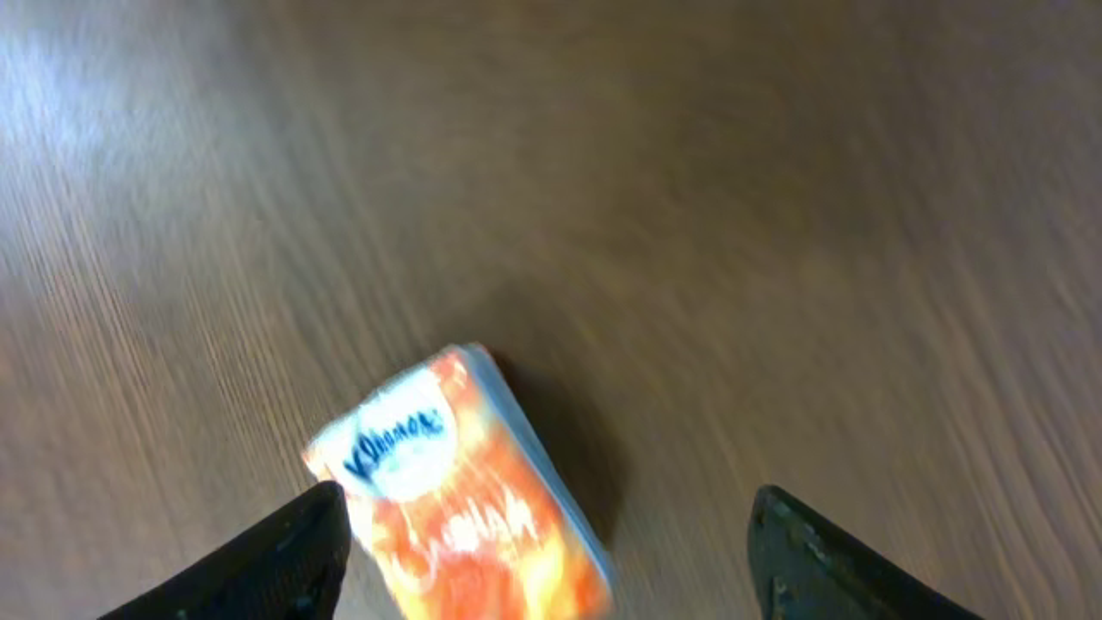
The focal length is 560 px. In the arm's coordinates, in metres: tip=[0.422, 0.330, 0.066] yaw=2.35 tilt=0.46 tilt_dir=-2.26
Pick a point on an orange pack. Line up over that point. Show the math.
Orange pack: at (472, 531)
Spot straight below the gripper: (559, 432)
Offset right in the picture ≈ -0.020 m
Offset up in the picture ≈ -0.019 m
Picture right, in the arm's axes = (cos(yaw), sin(yaw)) = (cos(2.35), sin(2.35)) = (-0.703, 0.711)
Picture up, in the arm's axes = (-sin(yaw), cos(yaw)) = (-0.711, -0.703)
Move = offset right × picture right + offset up × picture up = -0.020 × (-0.703, 0.711) + (-0.019) × (-0.711, -0.703) = (0.028, -0.001) m
Target = tip + move = (0.422, 0.330) + (0.028, -0.001) = (0.450, 0.329) m
Length of the move = √(0.028² + (-0.001)²) = 0.028 m
Lined up before moving (within 0.02 m)? 0.028 ≥ 0.02, so no
